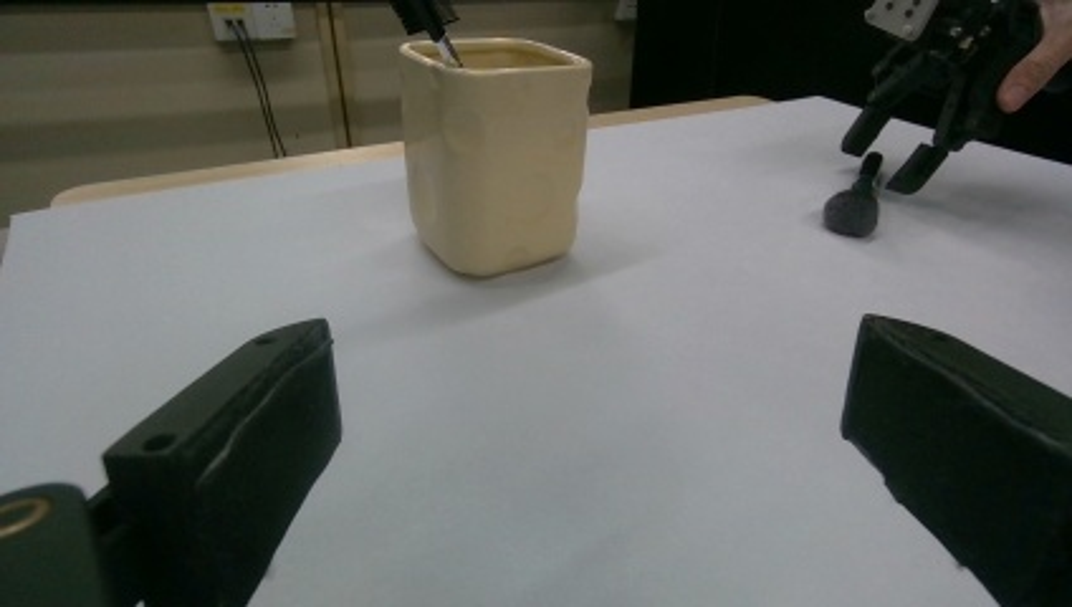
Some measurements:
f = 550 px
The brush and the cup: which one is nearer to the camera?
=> the cup
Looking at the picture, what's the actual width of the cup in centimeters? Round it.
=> 9 cm
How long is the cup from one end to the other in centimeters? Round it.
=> 14 cm
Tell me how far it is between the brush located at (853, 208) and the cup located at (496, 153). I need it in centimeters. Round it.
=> 25 cm
